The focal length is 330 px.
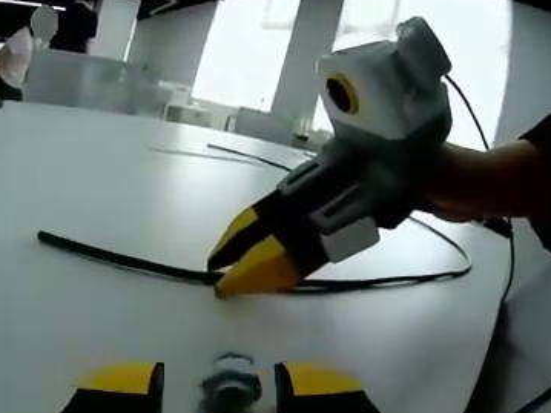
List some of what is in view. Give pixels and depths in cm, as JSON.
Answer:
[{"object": "gland", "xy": [229, 392], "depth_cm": 10.4}]

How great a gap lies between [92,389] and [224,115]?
3827 millimetres

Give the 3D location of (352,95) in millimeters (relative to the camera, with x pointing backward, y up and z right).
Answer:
(-176, 63, 46)

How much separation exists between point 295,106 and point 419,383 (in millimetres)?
3358

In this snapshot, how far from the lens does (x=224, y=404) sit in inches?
4.16

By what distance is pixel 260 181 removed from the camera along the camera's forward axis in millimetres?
576

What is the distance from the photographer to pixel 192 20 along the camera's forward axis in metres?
4.638

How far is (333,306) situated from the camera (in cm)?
23.2

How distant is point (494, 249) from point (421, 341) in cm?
79.2

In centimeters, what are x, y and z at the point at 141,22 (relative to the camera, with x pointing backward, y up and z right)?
(-577.9, 405.8, -270.7)

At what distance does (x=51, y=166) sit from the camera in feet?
1.032

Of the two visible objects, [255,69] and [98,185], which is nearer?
[98,185]

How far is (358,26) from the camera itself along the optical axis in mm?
2864

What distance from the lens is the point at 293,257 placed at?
184mm

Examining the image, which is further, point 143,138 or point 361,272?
point 143,138

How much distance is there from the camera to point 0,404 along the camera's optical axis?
67 millimetres

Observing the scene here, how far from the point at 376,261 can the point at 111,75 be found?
1.124m

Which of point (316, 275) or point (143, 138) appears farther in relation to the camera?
point (143, 138)
